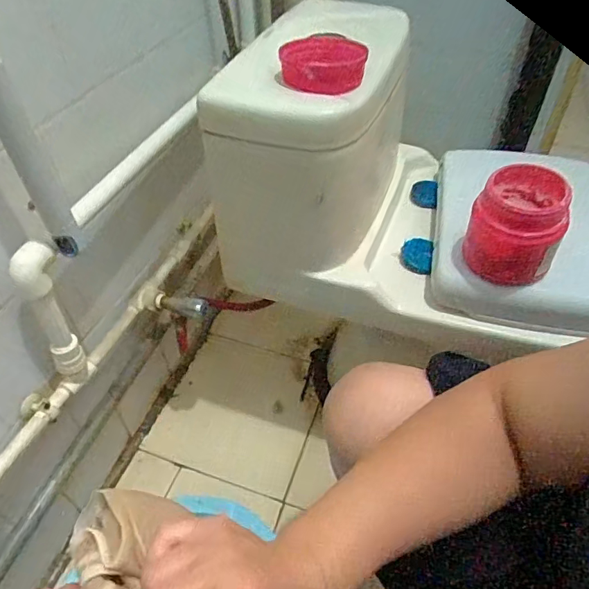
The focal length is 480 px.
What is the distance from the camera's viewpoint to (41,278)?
52.8 cm

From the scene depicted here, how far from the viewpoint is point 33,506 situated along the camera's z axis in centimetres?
64.4

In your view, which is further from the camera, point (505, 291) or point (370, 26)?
point (370, 26)

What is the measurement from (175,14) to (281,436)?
76.5 centimetres

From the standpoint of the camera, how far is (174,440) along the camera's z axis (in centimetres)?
92.7

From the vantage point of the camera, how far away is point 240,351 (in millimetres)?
1063

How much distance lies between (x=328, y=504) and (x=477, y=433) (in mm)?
123

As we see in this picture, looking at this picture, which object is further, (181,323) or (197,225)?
(197,225)

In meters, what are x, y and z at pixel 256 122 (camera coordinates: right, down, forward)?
(-0.040, -0.176, 0.493)

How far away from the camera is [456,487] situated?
1.119 ft

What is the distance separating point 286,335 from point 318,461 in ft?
0.960

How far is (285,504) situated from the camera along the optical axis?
33.52 inches

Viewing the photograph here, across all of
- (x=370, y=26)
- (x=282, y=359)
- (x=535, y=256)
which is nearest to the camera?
(x=535, y=256)

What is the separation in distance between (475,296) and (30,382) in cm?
57.6

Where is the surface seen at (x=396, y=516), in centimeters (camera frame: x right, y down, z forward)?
(7.1, 15.4, 33.3)

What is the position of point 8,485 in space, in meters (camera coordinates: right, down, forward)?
(-0.391, 0.261, 0.656)

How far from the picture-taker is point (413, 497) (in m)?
0.339

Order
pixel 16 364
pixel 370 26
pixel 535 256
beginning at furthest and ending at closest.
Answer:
pixel 370 26, pixel 16 364, pixel 535 256

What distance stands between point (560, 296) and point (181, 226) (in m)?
0.629

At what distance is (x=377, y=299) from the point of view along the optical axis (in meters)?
0.620

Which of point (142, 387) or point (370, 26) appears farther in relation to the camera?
point (142, 387)

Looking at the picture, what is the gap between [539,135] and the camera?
3.581 ft

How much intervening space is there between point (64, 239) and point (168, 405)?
540 millimetres
